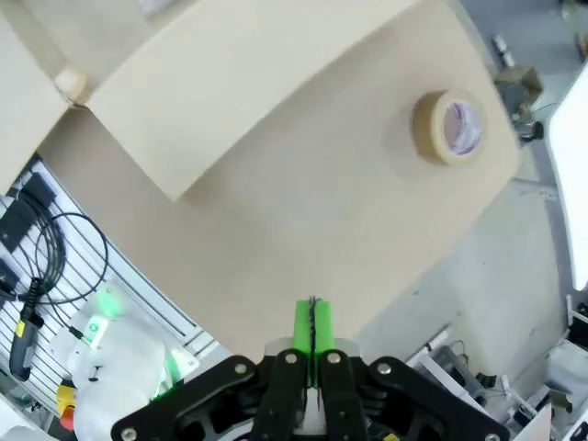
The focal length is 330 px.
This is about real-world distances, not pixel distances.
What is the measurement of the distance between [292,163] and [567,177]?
2.233 feet

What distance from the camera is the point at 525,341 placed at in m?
2.206

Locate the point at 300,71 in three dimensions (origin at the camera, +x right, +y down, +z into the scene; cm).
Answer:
(0.5, -13.6, 26.0)

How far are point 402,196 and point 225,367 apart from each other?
1.332 ft

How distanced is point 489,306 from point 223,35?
2.234 metres

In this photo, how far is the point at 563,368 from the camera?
231.8 centimetres

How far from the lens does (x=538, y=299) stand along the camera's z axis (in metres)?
2.088

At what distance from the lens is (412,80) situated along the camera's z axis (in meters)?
0.411

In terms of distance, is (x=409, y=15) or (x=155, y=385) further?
(x=155, y=385)

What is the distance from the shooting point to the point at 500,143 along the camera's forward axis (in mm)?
481

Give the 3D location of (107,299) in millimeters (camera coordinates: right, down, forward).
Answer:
(-332, 124, 510)

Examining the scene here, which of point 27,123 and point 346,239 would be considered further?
point 346,239

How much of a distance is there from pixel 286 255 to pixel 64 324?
0.411 m

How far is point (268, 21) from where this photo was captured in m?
0.250

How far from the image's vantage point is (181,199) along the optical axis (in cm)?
37.6

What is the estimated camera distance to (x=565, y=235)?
1.982 m

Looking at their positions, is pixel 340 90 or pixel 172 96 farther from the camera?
pixel 340 90

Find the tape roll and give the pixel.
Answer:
(448,127)
